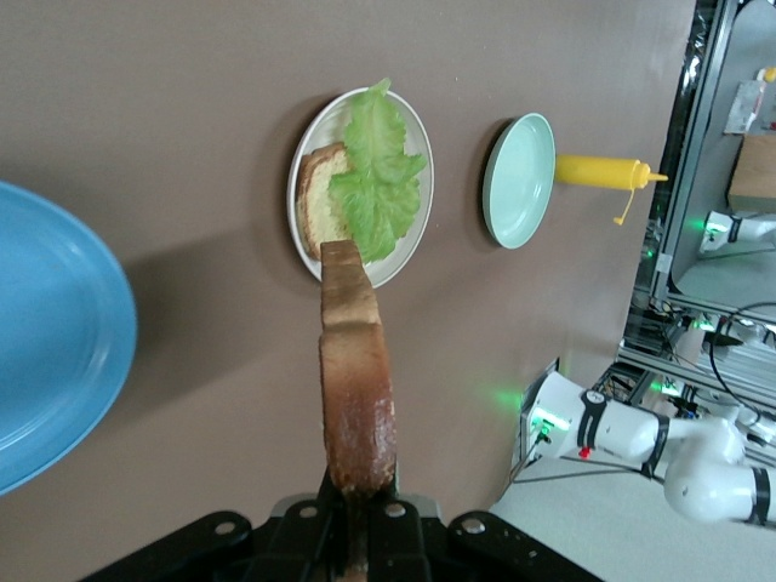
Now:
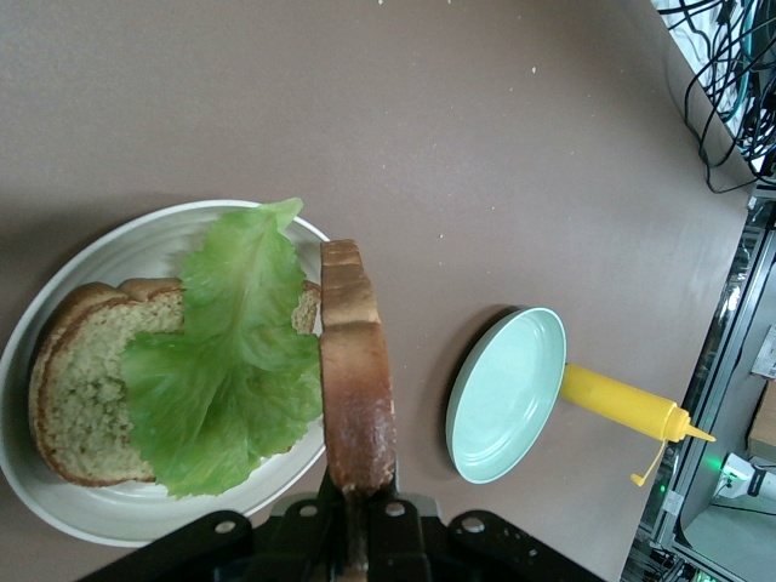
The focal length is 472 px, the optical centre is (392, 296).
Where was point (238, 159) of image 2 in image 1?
[343, 63]
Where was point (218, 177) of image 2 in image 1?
[337, 78]
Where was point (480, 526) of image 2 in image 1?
on the gripper
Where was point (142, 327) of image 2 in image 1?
[333, 172]
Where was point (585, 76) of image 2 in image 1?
out of view
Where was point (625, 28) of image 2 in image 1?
out of view
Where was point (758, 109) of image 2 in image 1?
out of view
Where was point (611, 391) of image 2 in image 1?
[592, 164]
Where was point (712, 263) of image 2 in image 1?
[669, 37]
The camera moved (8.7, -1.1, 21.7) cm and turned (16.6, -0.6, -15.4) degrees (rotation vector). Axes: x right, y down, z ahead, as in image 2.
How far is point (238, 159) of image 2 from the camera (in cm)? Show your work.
Same point in image 1: (343, 63)
Lens distortion: small
With the camera's turn undone = (343, 63) rotated by (-16.6, 0.6, 15.4) degrees = (393, 211)
Disparity in x = 393 - 238 = 155 px
Pixels from centre = 393 - 392 = 1 px
Depth = (focal length · move right - pixels from centre · move ahead) / disparity = (472 · 8.7 - 1 · 21.7) / 155 = (4106.4 - 21.7) / 155 = 4084.7 / 155 = 26.4 cm
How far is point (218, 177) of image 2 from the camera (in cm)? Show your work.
Same point in image 1: (337, 78)
Lens distortion: small
With the camera's turn undone = (337, 78) rotated by (-16.6, 0.6, 15.4) degrees = (384, 221)
Disparity in x = 384 - 218 = 166 px
Pixels from centre = 384 - 392 = -8 px
Depth = (focal length · move right - pixels from centre · move ahead) / disparity = (472 · 8.7 - (-8) · 21.7) / 166 = (4106.4 - (-173.6)) / 166 = 4280 / 166 = 25.8 cm
